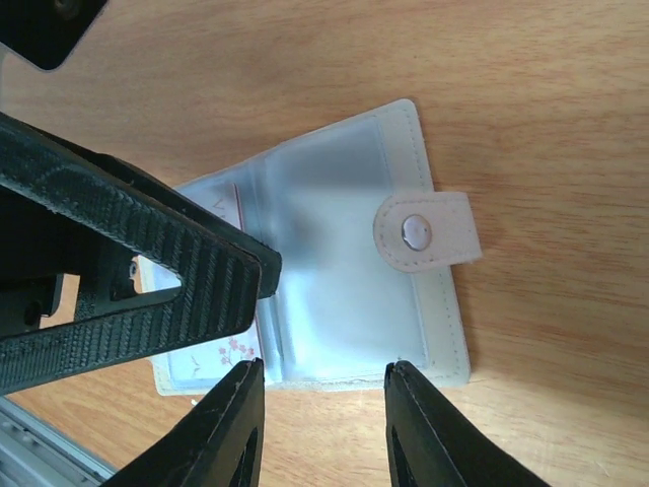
Tell me how far into the scene pixel (355, 131) sits, measured from the camera. (in cm) A rough figure will do. Tell me briefly.

Looks like 16 centimetres.

Need depth of pixel (258, 405) from the camera. (in cm) A rough figure will do. Answer in a sentence.

That's 9 centimetres.

What's the z-distance of pixel (336, 458) from the camera? (in cm) A rough figure will do. Tell me briefly.

Roughly 16 centimetres from the viewpoint.

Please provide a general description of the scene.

A pale card holder with clear plastic pockets and a snap-fastened strap lies open on a wood-grain surface. Two black gripper fingers extend from the bottom edge, and a black ribbed mechanical part covers much of the left side. A grey metallic edge is visible in the lower left corner.

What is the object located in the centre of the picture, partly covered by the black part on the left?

A pale card holder

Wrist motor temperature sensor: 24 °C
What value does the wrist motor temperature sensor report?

24 °C

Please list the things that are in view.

The view contains a card holder with a snap strap, a wood-grain surface, two black gripper fingers, a black ribbed mechanical part and a grey metallic edge.

